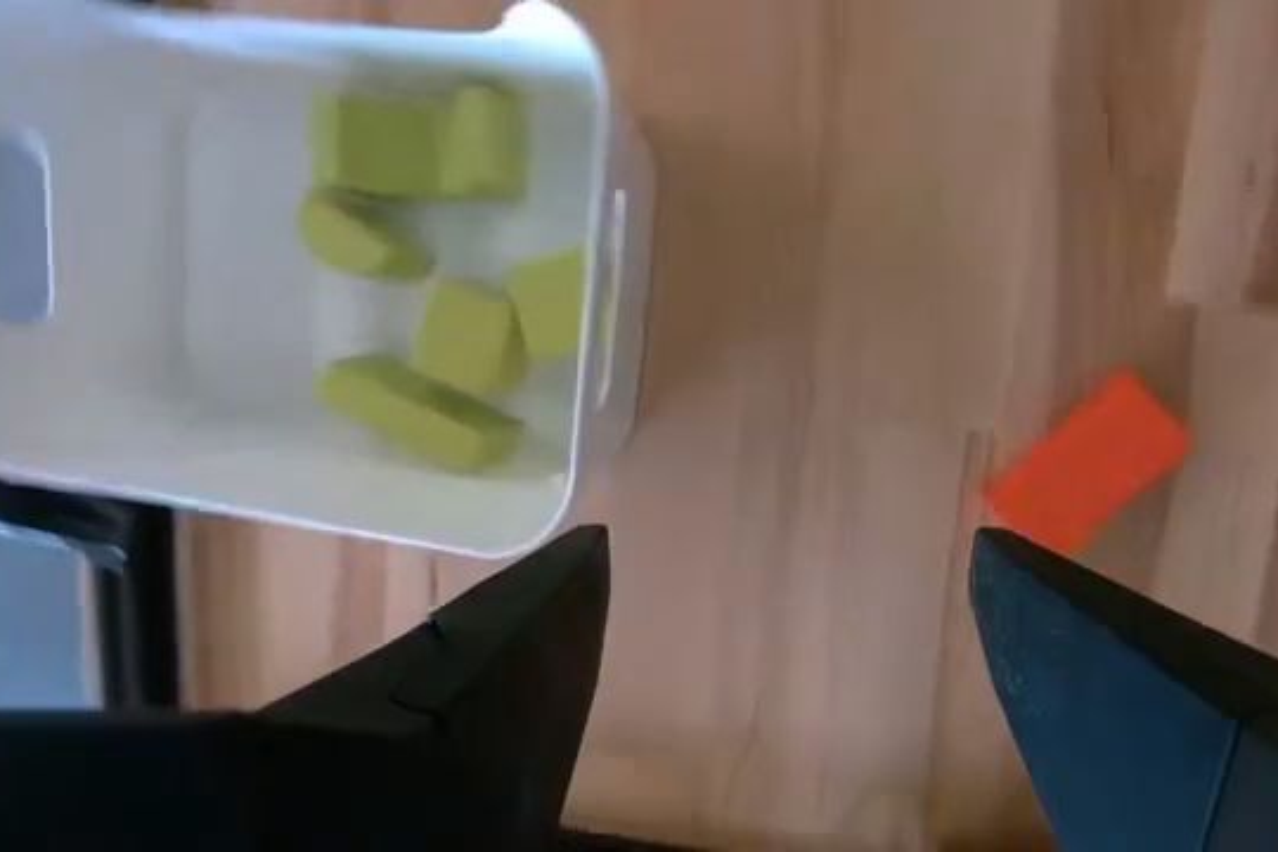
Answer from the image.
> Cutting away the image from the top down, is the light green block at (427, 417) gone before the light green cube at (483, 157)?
no
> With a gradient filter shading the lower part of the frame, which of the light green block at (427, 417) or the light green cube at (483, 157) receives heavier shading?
the light green block
